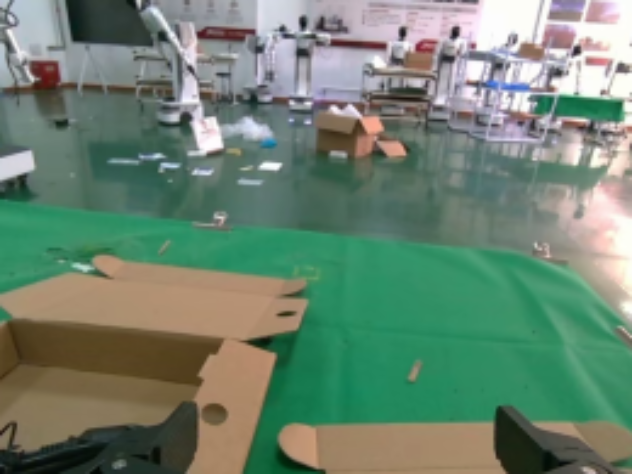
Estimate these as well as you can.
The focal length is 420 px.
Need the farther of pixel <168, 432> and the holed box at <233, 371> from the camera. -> I'd go with the holed box at <233, 371>.
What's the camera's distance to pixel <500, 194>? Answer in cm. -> 342.6 centimetres, roughly.
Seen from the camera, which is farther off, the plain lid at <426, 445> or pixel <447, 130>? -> It would be pixel <447, 130>.
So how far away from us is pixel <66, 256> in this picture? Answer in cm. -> It's roughly 63.0 centimetres from the lens.
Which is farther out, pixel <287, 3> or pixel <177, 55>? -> Pixel <287, 3>, by depth.
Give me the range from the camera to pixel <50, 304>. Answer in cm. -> The camera is 45.1 centimetres from pixel <50, 304>.
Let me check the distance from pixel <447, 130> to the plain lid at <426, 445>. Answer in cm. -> It comes to 547.1 centimetres.
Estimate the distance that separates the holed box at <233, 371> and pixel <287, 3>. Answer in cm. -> roughly 598.6 centimetres
